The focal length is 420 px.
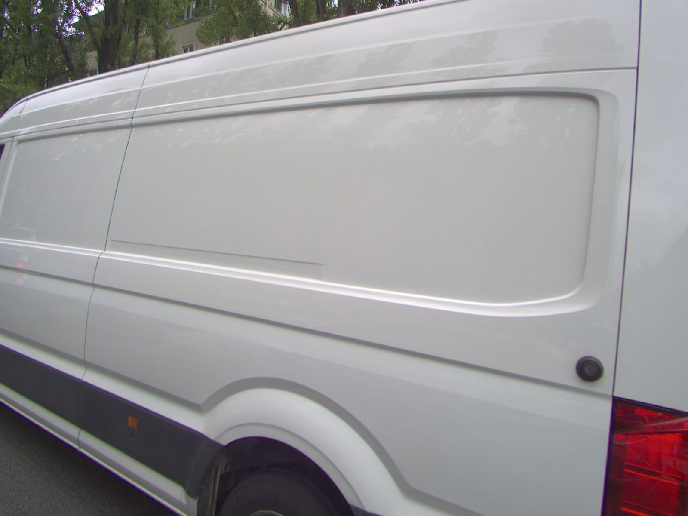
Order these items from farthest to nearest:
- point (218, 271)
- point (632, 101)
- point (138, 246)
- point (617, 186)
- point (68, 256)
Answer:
point (68, 256) → point (138, 246) → point (218, 271) → point (617, 186) → point (632, 101)

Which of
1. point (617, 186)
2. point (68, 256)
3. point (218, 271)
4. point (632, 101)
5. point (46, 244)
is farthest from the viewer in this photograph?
point (46, 244)

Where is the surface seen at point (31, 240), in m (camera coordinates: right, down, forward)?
(-2.06, -0.11, 2.84)

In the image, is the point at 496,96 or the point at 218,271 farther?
the point at 218,271

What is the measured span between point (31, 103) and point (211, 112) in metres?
2.11

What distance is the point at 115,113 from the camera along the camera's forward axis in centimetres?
255

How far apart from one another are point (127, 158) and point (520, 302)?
2.17 meters

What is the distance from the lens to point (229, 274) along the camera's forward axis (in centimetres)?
188

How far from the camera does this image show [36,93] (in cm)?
323

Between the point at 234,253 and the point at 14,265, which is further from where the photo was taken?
the point at 14,265

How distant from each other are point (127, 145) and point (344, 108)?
1594 mm

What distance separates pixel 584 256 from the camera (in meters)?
1.04

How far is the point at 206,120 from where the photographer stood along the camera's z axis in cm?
211

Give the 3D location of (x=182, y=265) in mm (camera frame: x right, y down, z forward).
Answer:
(-758, 36, 2010)

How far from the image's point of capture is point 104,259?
2344 millimetres

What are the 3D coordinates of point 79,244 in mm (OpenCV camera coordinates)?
(-1551, -74, 2516)

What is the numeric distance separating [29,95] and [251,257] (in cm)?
287

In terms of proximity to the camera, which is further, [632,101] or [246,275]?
[246,275]

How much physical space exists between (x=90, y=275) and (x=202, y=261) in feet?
2.82

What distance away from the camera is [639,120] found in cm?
101

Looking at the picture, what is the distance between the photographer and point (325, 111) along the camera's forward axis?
5.04 feet

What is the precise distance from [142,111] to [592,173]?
2.30 meters

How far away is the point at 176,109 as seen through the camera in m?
2.27
